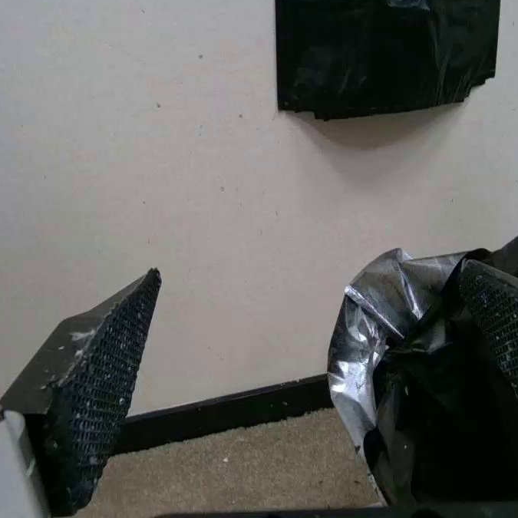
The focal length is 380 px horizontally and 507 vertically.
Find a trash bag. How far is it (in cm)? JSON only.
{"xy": [377, 39], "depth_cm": 46.7}
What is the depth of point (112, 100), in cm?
48.2
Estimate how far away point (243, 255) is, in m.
0.57
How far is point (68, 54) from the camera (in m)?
0.46
